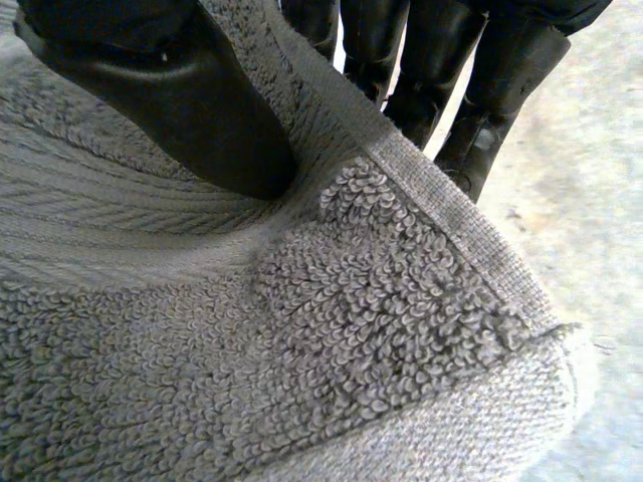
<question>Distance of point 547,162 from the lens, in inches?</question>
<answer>Depth: 17.4 inches.</answer>
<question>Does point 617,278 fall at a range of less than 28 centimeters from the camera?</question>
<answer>No.</answer>
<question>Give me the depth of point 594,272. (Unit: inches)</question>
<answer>17.4 inches.</answer>
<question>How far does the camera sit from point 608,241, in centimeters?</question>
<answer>I'd estimate 42.8 centimeters.</answer>
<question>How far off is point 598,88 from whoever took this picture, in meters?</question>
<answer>0.405 meters from the camera.</answer>
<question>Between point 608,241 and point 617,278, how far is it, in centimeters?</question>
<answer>My estimate is 4.3 centimeters.</answer>
